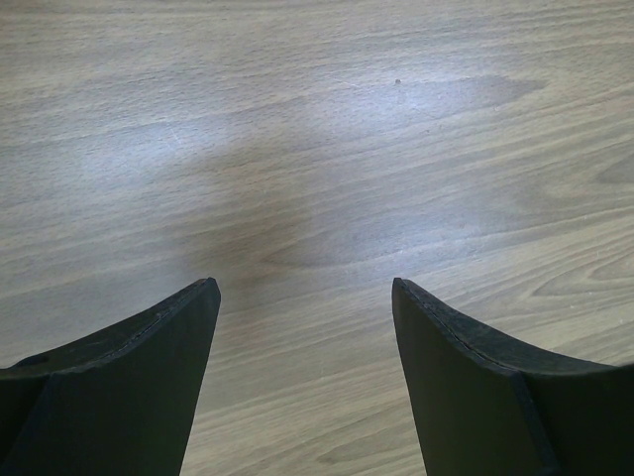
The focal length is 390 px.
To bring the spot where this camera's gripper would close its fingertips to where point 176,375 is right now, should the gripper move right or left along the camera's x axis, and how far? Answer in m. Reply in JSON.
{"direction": "left", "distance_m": 0.035}

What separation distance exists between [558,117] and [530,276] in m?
0.099

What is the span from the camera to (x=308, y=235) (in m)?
0.214

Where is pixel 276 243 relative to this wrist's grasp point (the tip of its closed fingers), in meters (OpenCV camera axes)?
(-0.017, -0.016, 0.062)

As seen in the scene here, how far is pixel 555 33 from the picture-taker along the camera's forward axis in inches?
8.69

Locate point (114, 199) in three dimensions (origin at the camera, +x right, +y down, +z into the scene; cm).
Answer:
(-10.1, -2.2, 19.0)

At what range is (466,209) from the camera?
23.1 cm

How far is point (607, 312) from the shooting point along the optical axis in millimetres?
269

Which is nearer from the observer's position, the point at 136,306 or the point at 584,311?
the point at 136,306

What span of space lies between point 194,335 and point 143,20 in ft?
0.490

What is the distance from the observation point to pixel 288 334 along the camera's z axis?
0.731 feet

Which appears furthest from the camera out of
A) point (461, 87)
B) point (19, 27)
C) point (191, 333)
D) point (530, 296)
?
point (530, 296)

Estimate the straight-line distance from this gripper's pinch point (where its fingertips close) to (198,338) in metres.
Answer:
0.043

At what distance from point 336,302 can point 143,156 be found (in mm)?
129

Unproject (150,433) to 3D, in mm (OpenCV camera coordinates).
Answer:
(-41, 46, 92)

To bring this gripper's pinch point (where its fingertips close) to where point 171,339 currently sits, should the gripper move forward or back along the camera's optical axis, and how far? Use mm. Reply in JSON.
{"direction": "back", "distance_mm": 44}

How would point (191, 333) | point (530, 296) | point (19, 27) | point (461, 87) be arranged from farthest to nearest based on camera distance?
point (530, 296)
point (461, 87)
point (19, 27)
point (191, 333)

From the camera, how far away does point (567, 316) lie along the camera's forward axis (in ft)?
0.861

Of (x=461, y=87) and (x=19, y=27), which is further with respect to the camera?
(x=461, y=87)

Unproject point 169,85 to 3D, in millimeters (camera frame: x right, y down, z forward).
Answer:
(-72, -76, 186)

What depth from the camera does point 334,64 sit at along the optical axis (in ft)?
0.653

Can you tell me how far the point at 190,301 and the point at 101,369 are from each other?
0.049m

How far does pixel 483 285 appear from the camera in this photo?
0.800 ft

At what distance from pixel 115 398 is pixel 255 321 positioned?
141 millimetres

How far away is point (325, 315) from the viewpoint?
0.739 ft

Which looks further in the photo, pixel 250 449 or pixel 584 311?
pixel 584 311
